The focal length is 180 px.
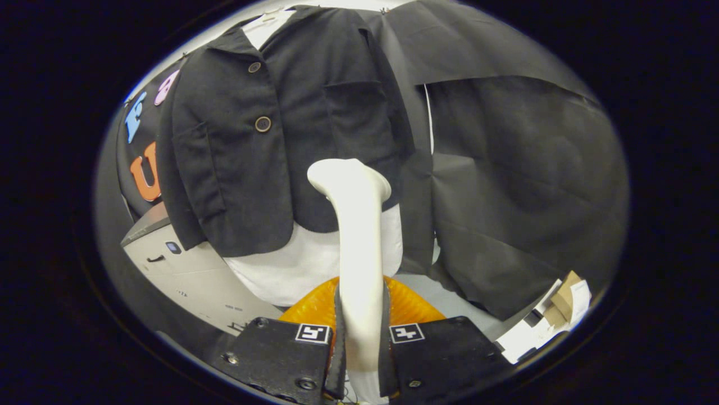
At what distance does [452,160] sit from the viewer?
0.757 metres

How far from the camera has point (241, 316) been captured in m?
0.374

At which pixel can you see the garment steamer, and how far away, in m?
(357,242), 0.123 m

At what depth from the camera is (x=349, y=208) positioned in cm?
13.7

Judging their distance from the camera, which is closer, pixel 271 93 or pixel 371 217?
pixel 371 217

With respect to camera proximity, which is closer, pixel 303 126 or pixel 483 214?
pixel 303 126

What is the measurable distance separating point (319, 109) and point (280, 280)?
31.5 cm

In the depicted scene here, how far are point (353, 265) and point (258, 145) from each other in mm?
198

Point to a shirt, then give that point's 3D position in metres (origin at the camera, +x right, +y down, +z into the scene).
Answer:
(303,264), at (-0.102, 0.113, 0.274)

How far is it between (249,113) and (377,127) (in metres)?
0.181

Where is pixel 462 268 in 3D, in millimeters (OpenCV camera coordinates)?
(606, 447, 943)

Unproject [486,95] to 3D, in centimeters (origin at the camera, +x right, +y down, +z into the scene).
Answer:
(43.6, -45.0, 40.4)

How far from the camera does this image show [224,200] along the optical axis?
195mm

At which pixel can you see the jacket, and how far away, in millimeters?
[292,135], 202 millimeters

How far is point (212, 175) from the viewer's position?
176 mm

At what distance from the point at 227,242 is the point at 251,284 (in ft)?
0.357

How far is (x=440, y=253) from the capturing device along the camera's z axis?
41.79 inches

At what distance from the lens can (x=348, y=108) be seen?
0.211 metres

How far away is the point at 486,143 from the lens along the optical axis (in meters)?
0.551
